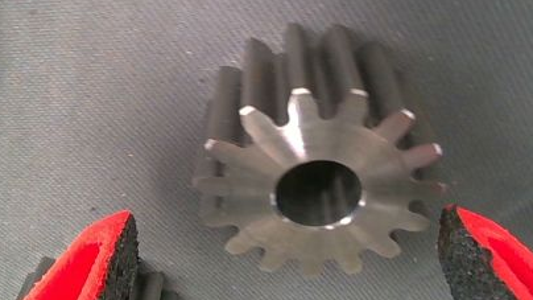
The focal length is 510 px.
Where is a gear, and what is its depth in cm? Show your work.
Location: (280, 110)
Edges: (204, 147), (439, 154)
Size in the image = sqrt((439 - 204)^2 + (154 - 147)^2) = 235 px
Real size ≈ 3.7 cm
Depth = focal length * real size / size in the image = 510 * 3.7 / 235 = 8.0 cm
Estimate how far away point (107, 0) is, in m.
0.094
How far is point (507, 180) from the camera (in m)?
0.112
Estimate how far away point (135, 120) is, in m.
0.108
